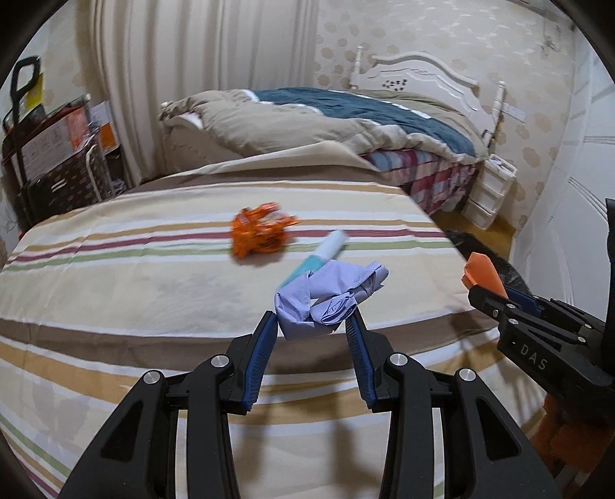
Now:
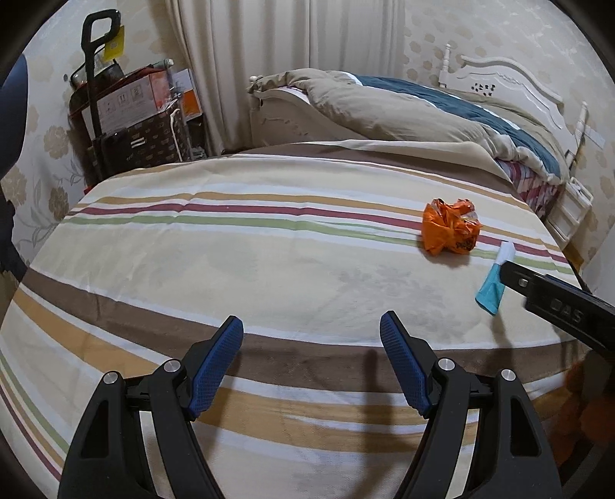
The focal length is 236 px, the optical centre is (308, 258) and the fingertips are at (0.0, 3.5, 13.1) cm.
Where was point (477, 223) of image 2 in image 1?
[281, 222]
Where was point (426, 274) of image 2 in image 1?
[230, 276]
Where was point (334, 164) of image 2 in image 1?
[185, 193]
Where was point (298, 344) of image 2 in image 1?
[128, 337]
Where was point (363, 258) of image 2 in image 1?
[181, 271]
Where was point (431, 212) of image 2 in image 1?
[238, 221]
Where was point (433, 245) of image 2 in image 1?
[237, 250]
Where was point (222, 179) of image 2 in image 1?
[106, 221]
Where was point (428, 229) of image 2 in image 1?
[234, 237]
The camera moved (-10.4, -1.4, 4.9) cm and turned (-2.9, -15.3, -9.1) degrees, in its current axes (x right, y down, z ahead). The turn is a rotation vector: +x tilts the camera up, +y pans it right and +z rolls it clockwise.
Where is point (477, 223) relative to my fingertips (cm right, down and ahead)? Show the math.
Same point in image 1: (281, 222)
Lens distortion: too large to triangulate
Depth by eye ≈ 15.9 cm
Right of the camera ≈ 14.2 cm
Down from the camera ≈ -2.9 cm
From the fingertips = (right, down, depth) − fingertips = (14.2, -2.9, 15.9) − (0.0, 3.5, 13.1) = (14.2, -6.4, 2.8) cm
Between the fingers? no
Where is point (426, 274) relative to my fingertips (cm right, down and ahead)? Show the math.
Same point in image 1: (230, 276)
Lens distortion: too large to triangulate
Depth by eye ≈ 16.3 cm
Right of the camera ≈ 9.0 cm
Down from the camera ≈ 1.3 cm
From the fingertips = (right, down, depth) − fingertips = (9.0, 1.3, 16.3) − (0.0, 3.5, 13.1) = (9.0, -2.2, 3.2) cm
Between the fingers? no
